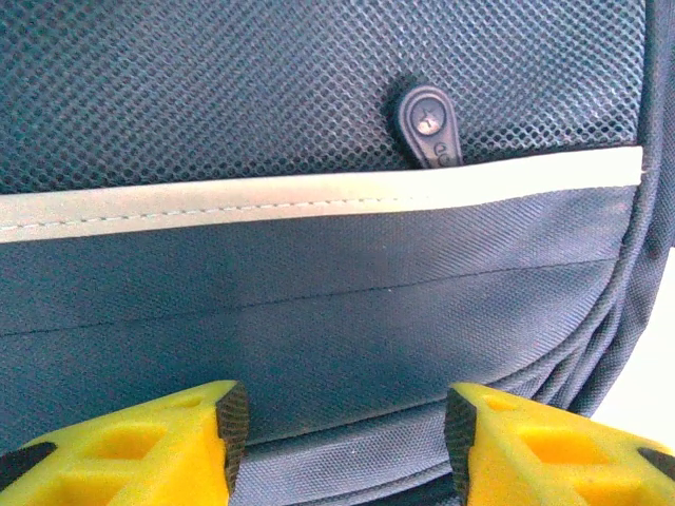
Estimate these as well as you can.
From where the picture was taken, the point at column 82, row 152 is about 7.4cm away.
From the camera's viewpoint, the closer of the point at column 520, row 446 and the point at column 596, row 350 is the point at column 520, row 446.
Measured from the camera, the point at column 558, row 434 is 6.9cm away.
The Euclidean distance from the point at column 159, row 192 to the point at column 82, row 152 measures 1.5cm.
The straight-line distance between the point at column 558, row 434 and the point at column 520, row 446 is 1.1cm.
